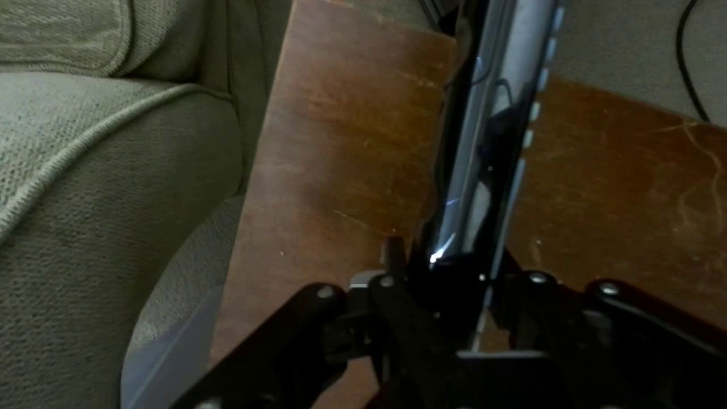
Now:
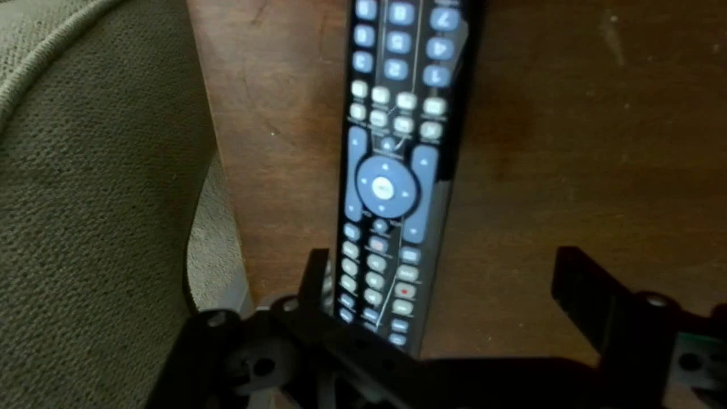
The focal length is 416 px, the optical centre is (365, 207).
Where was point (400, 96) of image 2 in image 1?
moved
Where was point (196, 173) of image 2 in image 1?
[168, 257]
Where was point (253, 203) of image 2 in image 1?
[241, 303]
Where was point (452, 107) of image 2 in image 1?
moved
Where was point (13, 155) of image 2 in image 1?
[47, 211]
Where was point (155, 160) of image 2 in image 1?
[147, 239]
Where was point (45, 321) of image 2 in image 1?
[16, 372]
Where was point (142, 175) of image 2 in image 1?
[134, 250]
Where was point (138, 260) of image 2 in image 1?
[103, 330]
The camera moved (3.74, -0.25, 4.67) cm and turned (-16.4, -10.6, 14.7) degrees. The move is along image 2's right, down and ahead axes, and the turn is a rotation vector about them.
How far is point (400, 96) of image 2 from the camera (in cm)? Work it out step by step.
In image 1: it moved, so can't triangulate
Depth ≈ 14.2 cm
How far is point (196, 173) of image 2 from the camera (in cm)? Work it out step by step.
In image 1: (168, 257)
Lens distortion: small
With the camera's turn undone = (168, 257) rotated by (16.4, 10.6, -14.7) degrees = (259, 174)
Disparity in x = 259 - 196 = 63 px
Pixels from centre = 259 - 365 = -106 px
Depth = (focal length × move right - pixels from centre × move ahead) / disparity = (416 × 3.74 - (-106) × 4.67) / 63 = (1555.84 - (-495.02)) / 63 = 2050.86 / 63 = 32.6 cm
